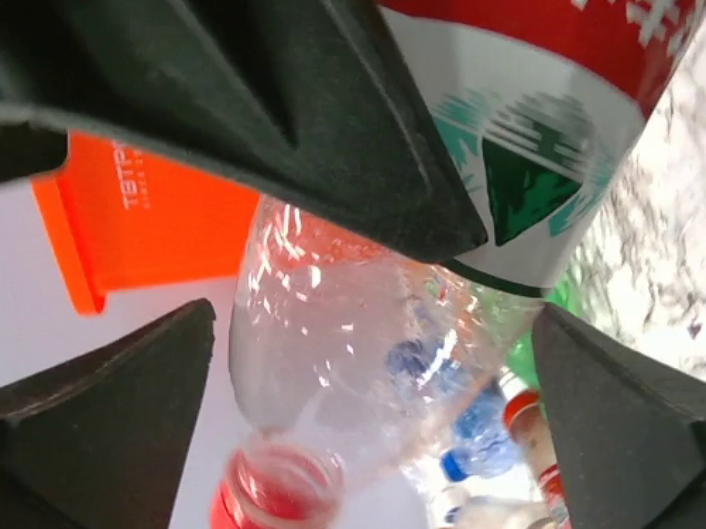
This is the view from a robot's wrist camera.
sideways offset the bottle near (362,347) vs gripper
0.1cm to the left

What's the depth to the bottle near (362,347)?
12.2cm

